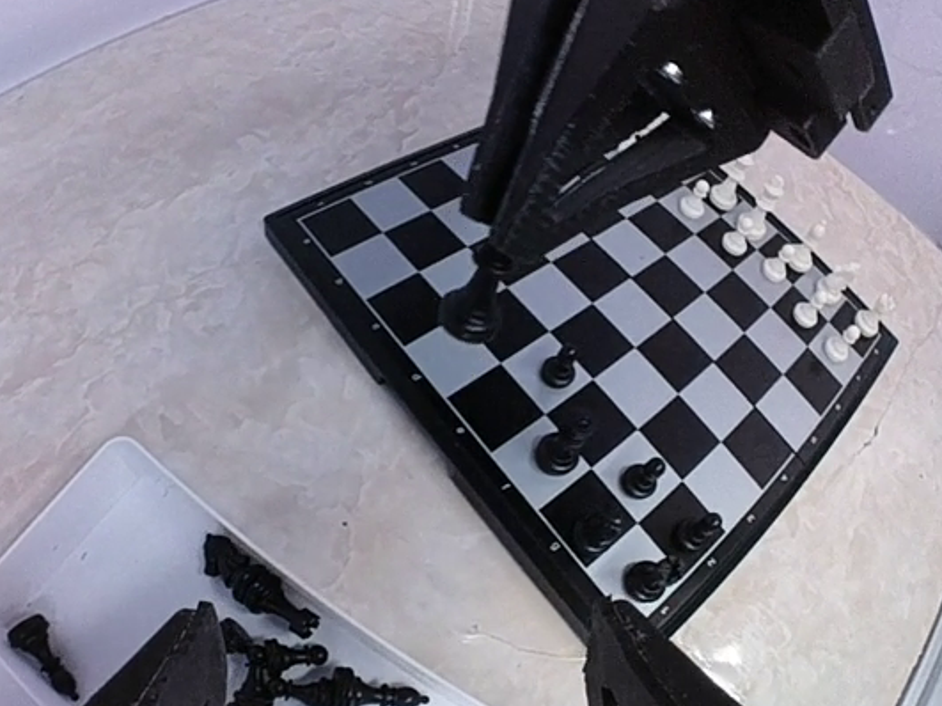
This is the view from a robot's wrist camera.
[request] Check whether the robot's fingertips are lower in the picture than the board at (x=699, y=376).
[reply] Yes.
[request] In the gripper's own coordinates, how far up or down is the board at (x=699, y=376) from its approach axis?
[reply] The up/down move of the end effector in its own frame that lines it up with the board at (x=699, y=376) is 6.0 centimetres down.
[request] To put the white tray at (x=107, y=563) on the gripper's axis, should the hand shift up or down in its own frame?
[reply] In the gripper frame, pointing straight at the white tray at (x=107, y=563) requires the gripper to move down.
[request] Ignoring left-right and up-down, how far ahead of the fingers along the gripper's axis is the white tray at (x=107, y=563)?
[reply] Close to 10.5 centimetres.
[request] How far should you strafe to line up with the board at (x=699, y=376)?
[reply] 15.0 centimetres right, roughly.
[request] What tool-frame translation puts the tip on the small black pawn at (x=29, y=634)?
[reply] That's 14.8 centimetres left, 11.0 centimetres down and 6.5 centimetres forward.
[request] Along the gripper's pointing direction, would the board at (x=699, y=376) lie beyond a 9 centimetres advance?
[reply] yes
